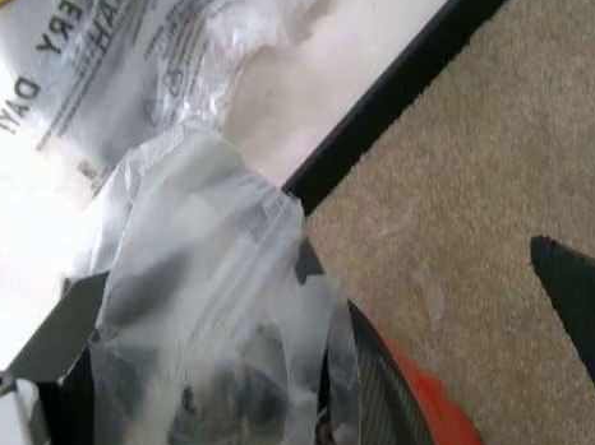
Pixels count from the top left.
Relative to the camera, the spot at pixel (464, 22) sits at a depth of 45 cm.
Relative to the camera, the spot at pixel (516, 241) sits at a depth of 36 cm.
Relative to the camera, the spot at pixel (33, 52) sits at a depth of 32 cm.
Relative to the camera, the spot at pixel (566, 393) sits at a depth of 30 cm.
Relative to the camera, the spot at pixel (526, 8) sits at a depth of 43 cm.
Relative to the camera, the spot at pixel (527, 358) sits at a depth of 33 cm.
